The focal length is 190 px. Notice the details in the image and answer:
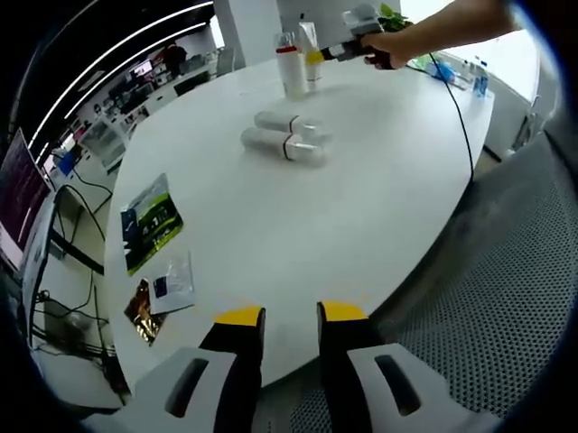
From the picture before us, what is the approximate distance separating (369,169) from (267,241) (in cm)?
14.8

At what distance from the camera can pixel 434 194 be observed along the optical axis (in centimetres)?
18.1

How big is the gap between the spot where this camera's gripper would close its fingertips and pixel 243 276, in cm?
5.8

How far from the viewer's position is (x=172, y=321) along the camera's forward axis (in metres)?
0.143

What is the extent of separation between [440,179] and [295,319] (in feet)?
0.778

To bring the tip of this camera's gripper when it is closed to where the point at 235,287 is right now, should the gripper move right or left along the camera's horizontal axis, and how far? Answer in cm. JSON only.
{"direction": "left", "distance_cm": 4.9}

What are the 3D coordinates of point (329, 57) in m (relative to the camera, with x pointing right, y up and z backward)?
(0.075, 0.322, -0.283)

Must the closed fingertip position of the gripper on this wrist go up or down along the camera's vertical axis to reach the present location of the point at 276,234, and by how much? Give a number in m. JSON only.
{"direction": "up", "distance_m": 0.033}

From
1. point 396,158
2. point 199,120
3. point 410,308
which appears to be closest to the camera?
point 410,308

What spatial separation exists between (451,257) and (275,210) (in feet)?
0.631

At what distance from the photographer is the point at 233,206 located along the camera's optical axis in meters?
0.214

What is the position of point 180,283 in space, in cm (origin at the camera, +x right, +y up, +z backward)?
(-11.7, -7.0, -16.6)

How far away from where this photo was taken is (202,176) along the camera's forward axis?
259 millimetres

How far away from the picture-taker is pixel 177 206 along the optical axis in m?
0.233

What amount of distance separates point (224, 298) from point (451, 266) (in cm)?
21.8

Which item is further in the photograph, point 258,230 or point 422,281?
point 258,230

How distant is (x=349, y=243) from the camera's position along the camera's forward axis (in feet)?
0.550

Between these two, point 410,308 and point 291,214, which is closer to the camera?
point 410,308

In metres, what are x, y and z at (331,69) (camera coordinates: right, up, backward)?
(0.147, 0.548, -0.546)

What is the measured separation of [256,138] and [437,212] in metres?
0.251

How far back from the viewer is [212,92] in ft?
1.914

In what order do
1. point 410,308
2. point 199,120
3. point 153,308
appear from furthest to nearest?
point 199,120, point 153,308, point 410,308

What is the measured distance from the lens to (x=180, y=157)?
312 mm

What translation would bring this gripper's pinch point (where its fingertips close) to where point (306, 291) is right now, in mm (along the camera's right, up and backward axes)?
(14, -12, -25)

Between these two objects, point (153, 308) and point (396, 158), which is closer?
point (153, 308)

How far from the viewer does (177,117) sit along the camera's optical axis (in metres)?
0.488

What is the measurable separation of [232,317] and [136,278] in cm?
19.0
